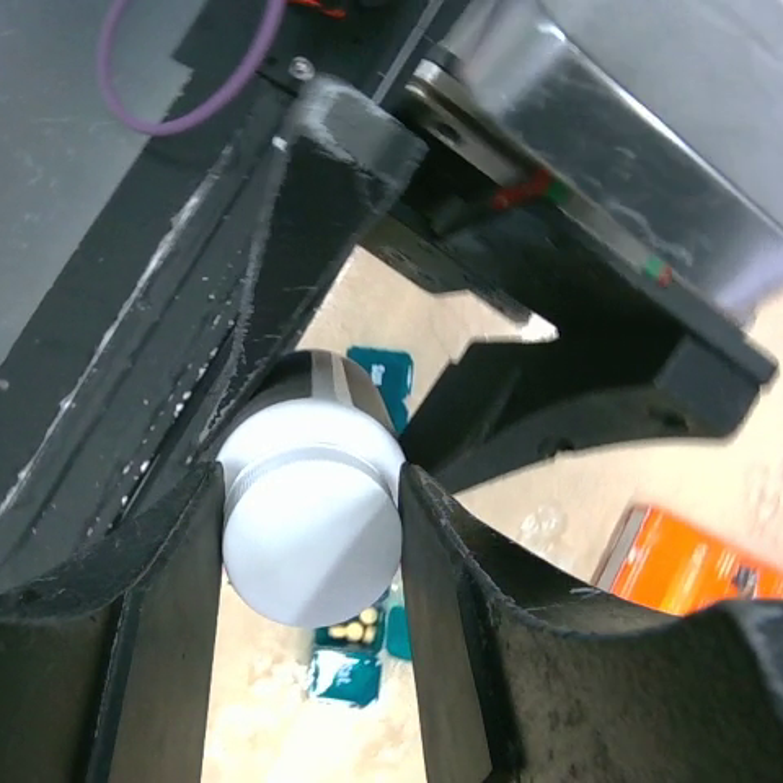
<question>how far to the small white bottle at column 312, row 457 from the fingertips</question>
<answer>0.017 m.</answer>
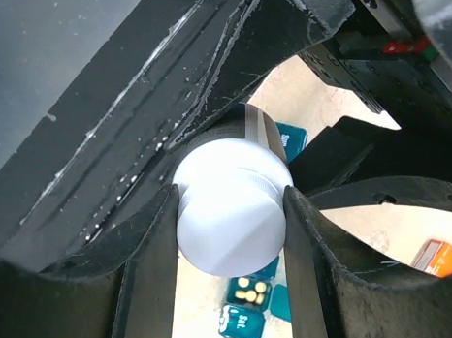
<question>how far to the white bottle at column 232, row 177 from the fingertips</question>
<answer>0.021 m.</answer>
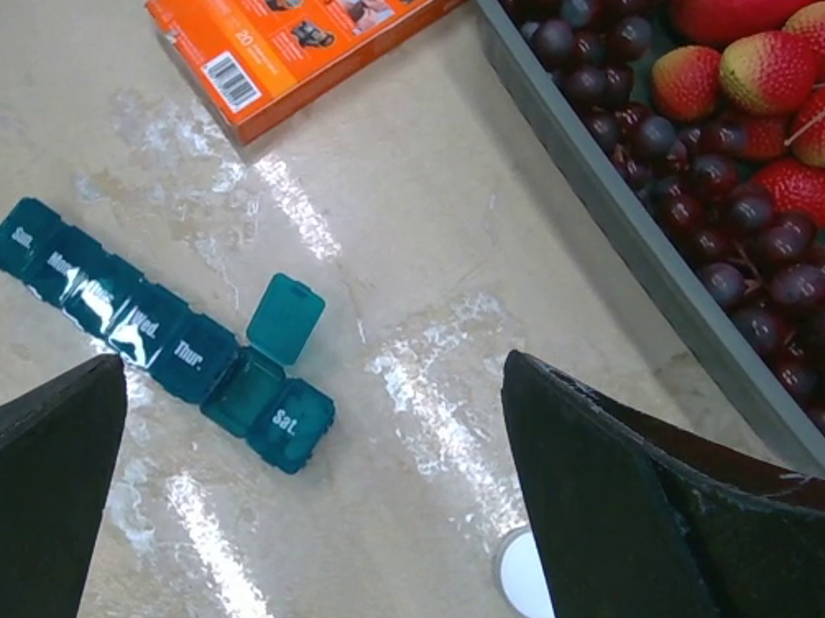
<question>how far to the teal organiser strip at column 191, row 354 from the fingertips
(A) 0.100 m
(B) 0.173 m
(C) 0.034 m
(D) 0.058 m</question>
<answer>B</answer>
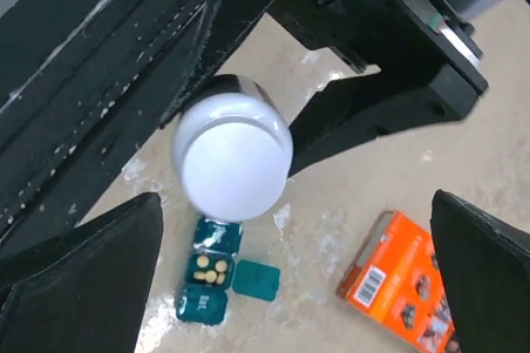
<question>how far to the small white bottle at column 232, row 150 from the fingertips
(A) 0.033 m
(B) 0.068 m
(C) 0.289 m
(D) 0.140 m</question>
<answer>A</answer>
